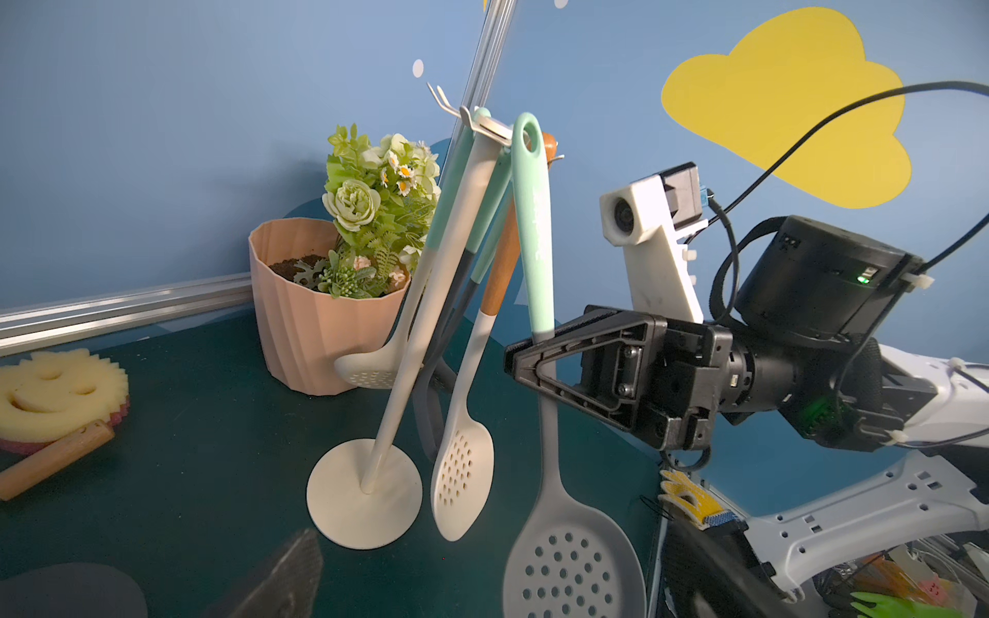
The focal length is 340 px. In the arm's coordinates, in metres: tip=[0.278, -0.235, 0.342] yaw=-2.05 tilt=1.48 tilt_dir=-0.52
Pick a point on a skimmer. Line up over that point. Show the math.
Skimmer: pixel (567, 567)
Going straight down, the gripper lands: below the picture
Error right in the picture ≈ 0.113 m
Error up in the picture ≈ 0.067 m
Picture right, in the arm's axes = (cos(yaw), sin(yaw)) = (cos(-2.05), sin(-2.05)) = (-0.461, -0.887)
Picture up, in the arm's axes = (-sin(yaw), cos(yaw)) = (0.887, -0.461)
Move = error right × picture right + error up × picture up = 0.113 × (-0.461, -0.887) + 0.067 × (0.887, -0.461) = (0.007, -0.131) m
New position = tip + move = (0.278, -0.235) + (0.007, -0.131) = (0.285, -0.366) m
Length of the move = √(0.007² + (-0.131)²) = 0.131 m
Lined up before the move (within 0.02 m)? 0.131 ≥ 0.02, so no
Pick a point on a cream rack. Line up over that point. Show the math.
Cream rack: pixel (363, 495)
Going straight down, the gripper lands: below the picture
Error right in the picture ≈ -0.028 m
Error up in the picture ≈ 0.203 m
Picture right, in the arm's axes = (cos(yaw), sin(yaw)) = (cos(-2.05), sin(-2.05)) = (-0.461, -0.887)
Picture up, in the arm's axes = (-sin(yaw), cos(yaw)) = (0.887, -0.461)
Move = error right × picture right + error up × picture up = -0.028 × (-0.461, -0.887) + 0.203 × (0.887, -0.461) = (0.193, -0.069) m
New position = tip + move = (0.278, -0.235) + (0.193, -0.069) = (0.471, -0.304) m
Length of the move = √(0.193² + (-0.069)²) = 0.205 m
Lined up before the move (within 0.02 m)? 0.205 ≥ 0.02, so no
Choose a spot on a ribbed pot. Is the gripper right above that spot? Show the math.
Ribbed pot: pixel (305, 332)
Going straight down, the gripper lands: below the picture
Error right in the picture ≈ -0.152 m
Error up in the picture ≈ 0.302 m
Picture right, in the arm's axes = (cos(yaw), sin(yaw)) = (cos(-2.05), sin(-2.05)) = (-0.461, -0.887)
Picture up, in the arm's axes = (-sin(yaw), cos(yaw)) = (0.887, -0.461)
Move = error right × picture right + error up × picture up = -0.152 × (-0.461, -0.887) + 0.302 × (0.887, -0.461) = (0.338, -0.004) m
New position = tip + move = (0.278, -0.235) + (0.338, -0.004) = (0.616, -0.239) m
Length of the move = √(0.338² + (-0.004)²) = 0.338 m
Lined up (within 0.02 m)? 0.338 ≥ 0.02, so no
